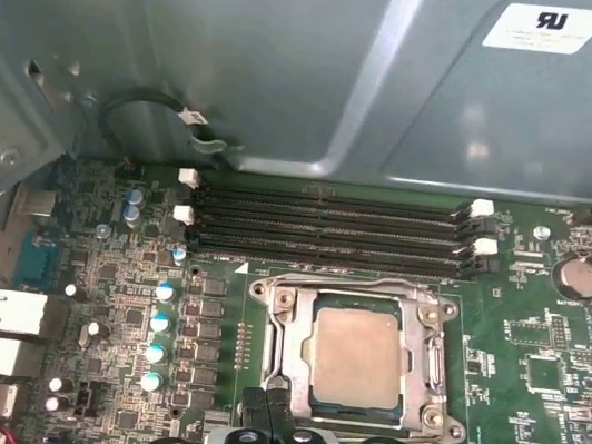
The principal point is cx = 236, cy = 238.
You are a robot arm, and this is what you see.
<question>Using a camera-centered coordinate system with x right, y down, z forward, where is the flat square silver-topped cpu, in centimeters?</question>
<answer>[5.4, 5.4, 20.0]</answer>
